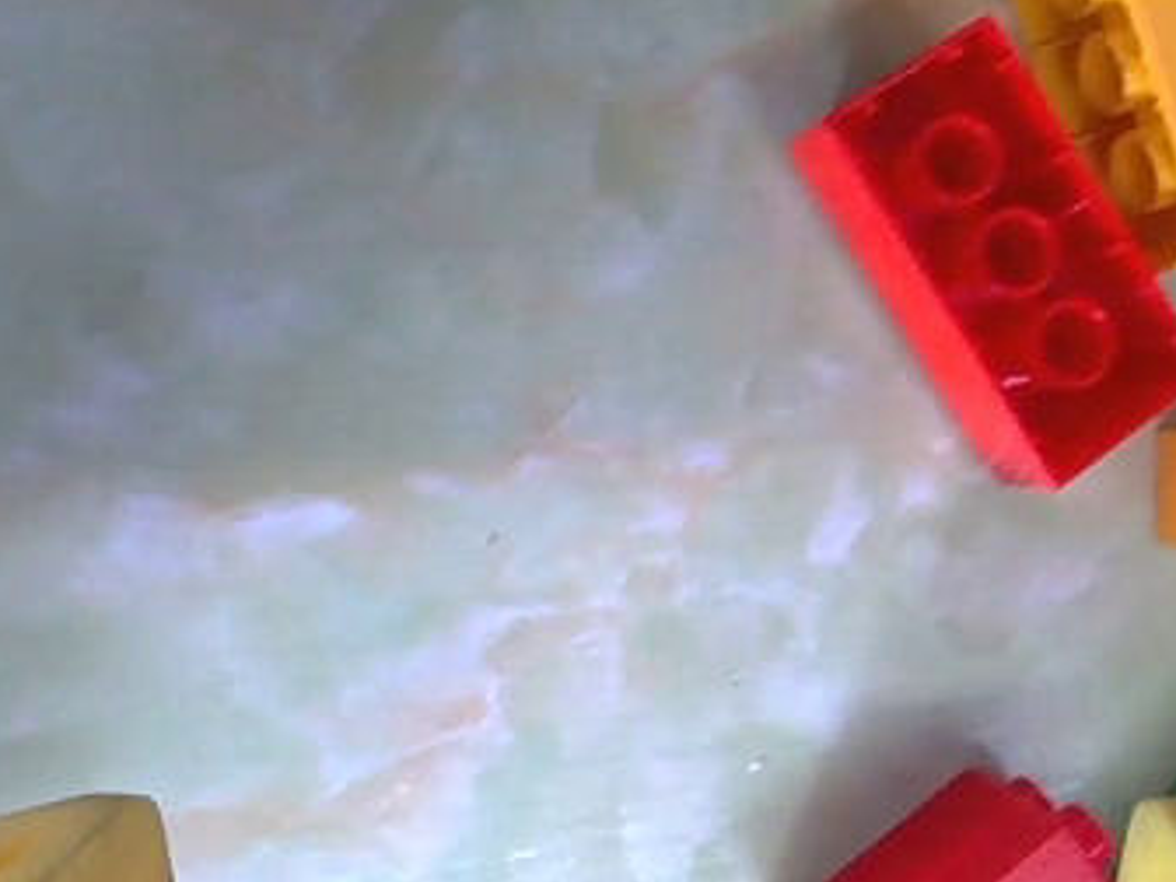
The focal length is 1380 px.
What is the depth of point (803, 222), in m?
0.218
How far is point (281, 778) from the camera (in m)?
0.200
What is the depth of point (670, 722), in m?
0.210
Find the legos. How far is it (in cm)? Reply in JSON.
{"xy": [1006, 250], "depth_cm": 20.4}
